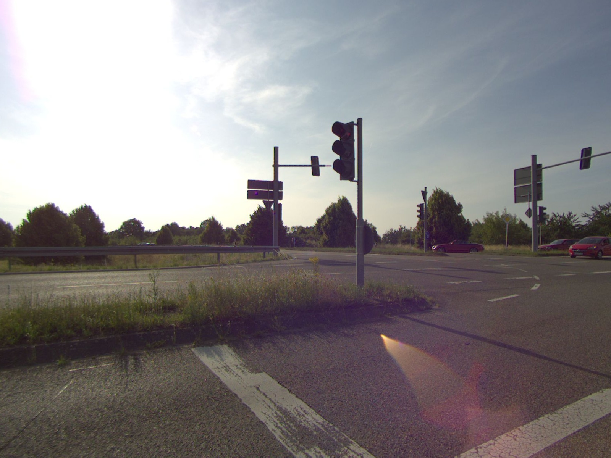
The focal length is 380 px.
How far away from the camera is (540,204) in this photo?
28875mm

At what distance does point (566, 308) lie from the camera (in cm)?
756

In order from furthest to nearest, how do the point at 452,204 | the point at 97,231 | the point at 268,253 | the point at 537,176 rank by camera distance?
the point at 97,231, the point at 452,204, the point at 537,176, the point at 268,253

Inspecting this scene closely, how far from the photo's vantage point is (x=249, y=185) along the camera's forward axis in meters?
25.7

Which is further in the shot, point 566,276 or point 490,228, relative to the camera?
point 490,228

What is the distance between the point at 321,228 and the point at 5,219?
206ft

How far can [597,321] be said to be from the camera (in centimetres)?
659

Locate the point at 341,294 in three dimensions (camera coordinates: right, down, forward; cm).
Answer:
(67, 116, 698)

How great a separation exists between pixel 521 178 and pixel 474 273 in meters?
20.8

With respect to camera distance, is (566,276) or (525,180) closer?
(566,276)

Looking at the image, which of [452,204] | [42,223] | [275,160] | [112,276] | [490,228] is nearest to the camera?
[112,276]

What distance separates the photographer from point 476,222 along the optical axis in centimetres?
7568

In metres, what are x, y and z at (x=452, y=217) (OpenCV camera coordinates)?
(17.56, -1.32, 45.53)

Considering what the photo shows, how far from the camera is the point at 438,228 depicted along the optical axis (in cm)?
4591

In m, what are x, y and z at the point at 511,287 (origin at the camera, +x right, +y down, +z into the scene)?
(5.59, 1.51, 10.35)

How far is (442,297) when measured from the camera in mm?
8514

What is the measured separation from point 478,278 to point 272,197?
1633 centimetres

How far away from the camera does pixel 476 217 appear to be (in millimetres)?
75745

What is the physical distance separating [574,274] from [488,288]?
6266mm

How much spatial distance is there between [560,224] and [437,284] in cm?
7271

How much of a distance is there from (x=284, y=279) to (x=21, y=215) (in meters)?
39.7

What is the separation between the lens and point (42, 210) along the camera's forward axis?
3650 cm

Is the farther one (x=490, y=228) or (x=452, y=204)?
(x=490, y=228)
